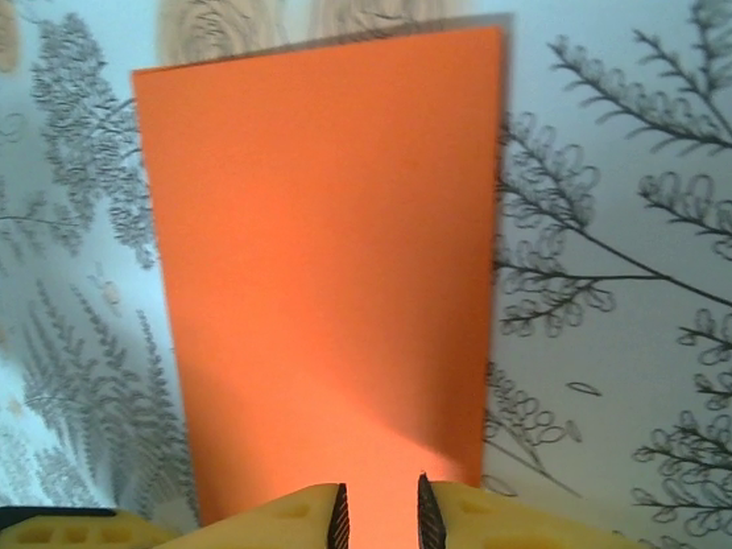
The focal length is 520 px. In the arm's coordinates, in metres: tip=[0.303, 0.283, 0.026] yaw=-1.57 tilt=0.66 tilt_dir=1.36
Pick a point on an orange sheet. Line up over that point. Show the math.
Orange sheet: at (323, 177)
Where the gripper would land: (427, 465)
Gap right in the image ≈ -0.023 m
Gap up in the image ≈ 0.057 m
Image right, in the arm's axes = (cos(yaw), sin(yaw)) = (cos(-1.57), sin(-1.57)) = (0.001, -1.000)
Image up, in the arm's axes = (-sin(yaw), cos(yaw)) = (1.000, 0.001)
Move = gap right × image right + gap up × image up = -0.023 × (0.001, -1.000) + 0.057 × (1.000, 0.001) = (0.057, 0.023) m
Goal = tip + move = (0.303, 0.283) + (0.057, 0.023) = (0.360, 0.306) m
Length of the move = √(0.057² + 0.023²) = 0.061 m
Already lined up (within 0.02 m)? 0.061 ≥ 0.02, so no
